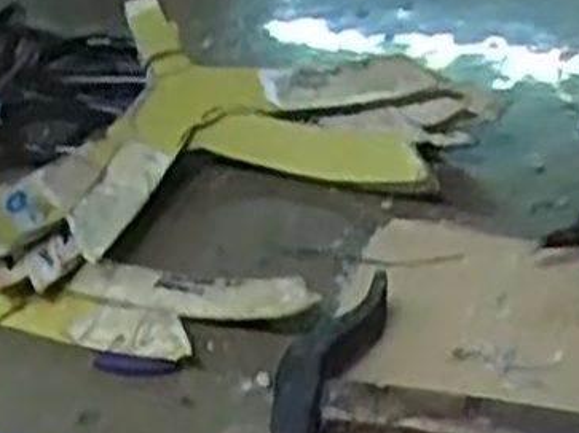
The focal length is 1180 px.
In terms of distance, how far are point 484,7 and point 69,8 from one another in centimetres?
27.0

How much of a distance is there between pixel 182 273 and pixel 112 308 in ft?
0.126

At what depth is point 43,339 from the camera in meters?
0.482

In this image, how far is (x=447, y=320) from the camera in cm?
47.1

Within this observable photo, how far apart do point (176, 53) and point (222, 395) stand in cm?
19.7

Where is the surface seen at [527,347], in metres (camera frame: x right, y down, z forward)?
(0.089, 0.050, 0.452)

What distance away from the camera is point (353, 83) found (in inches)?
22.61

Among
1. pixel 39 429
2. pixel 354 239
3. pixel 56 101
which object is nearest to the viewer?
pixel 39 429

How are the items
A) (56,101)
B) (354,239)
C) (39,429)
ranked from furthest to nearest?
(56,101) → (354,239) → (39,429)

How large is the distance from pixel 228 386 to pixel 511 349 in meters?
0.107

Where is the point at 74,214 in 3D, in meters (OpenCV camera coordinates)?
(-0.095, -0.001, 0.516)

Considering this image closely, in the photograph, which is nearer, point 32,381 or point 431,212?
point 32,381

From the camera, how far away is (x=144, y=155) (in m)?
0.552

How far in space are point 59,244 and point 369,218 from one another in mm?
137

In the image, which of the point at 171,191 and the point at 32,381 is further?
the point at 171,191

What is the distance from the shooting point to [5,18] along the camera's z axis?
692 millimetres

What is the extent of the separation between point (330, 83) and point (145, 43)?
0.095 meters

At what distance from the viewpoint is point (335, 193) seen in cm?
54.0

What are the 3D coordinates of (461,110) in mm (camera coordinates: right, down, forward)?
(78, -48, 552)

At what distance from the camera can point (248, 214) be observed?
21.11 inches

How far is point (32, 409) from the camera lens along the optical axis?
1.478ft

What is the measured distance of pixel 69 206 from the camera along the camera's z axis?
1.702ft

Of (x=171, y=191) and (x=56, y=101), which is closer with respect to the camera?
(x=171, y=191)
